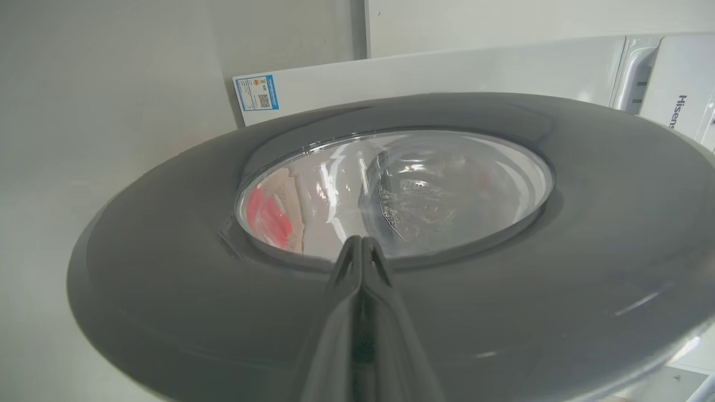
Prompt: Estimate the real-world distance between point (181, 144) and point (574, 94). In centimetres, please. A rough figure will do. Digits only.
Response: 66

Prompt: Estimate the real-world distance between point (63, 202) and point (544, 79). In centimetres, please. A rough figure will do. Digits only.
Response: 73

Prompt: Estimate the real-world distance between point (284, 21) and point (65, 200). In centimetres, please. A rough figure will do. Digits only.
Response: 46

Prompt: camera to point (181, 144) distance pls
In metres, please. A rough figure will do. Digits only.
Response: 0.52

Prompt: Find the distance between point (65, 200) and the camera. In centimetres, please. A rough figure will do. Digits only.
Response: 39

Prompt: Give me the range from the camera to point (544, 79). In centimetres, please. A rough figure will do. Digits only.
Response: 37

